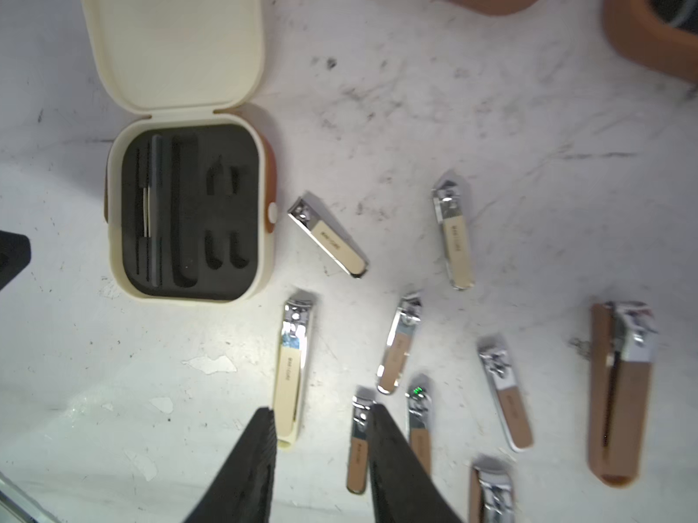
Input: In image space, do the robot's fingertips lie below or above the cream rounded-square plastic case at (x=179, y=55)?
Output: The robot's fingertips appear below the cream rounded-square plastic case at (x=179, y=55) in the frame.
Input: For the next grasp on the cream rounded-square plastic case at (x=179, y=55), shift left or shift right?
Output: The side of the gripper that the cream rounded-square plastic case is on is the left.
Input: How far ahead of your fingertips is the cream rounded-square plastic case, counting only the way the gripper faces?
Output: Along where the gripper points, the separation between its tips and the cream rounded-square plastic case is 13.8 cm.
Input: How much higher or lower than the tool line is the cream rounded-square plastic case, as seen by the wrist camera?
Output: The gripper's vertical error to the cream rounded-square plastic case, expressed in its own frame, is 10.9 cm up.
